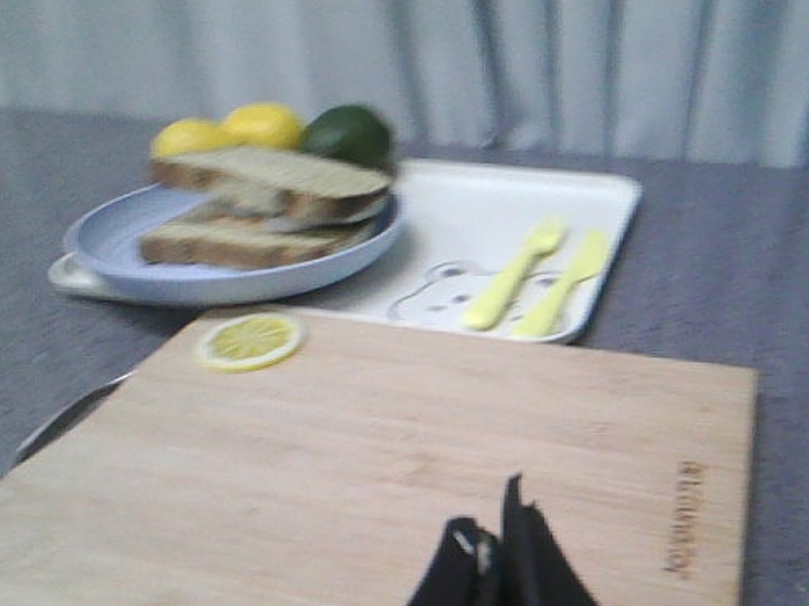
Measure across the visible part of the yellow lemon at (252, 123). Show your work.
Real size ≈ 6.6 cm
Edges: (223, 121), (303, 128)
Apparent size = sqrt((303 - 223)^2 + (128 - 121)^2) = 80 px
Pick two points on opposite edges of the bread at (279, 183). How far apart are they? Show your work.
Real size ≈ 15.2 cm
Edges: (159, 156), (380, 207)
Apparent size = sqrt((380 - 159)^2 + (207 - 156)^2) = 227 px
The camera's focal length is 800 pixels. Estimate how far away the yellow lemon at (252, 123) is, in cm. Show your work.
Distance from the camera = focal length * real size / apparent size = 800 * 6.6 / 80 = 66.0 cm
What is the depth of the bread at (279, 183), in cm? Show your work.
Distance from the camera = focal length * real size / apparent size = 800 * 15.2 / 227 = 53.6 cm
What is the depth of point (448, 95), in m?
0.787
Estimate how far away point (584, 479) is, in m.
0.357
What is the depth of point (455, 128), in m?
0.802
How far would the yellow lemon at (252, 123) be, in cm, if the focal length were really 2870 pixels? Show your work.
Distance from the camera = focal length * real size / apparent size = 2870 * 6.6 / 80 = 236.8 cm
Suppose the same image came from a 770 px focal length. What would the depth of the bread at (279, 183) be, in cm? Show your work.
Distance from the camera = focal length * real size / apparent size = 770 * 15.2 / 227 = 51.6 cm
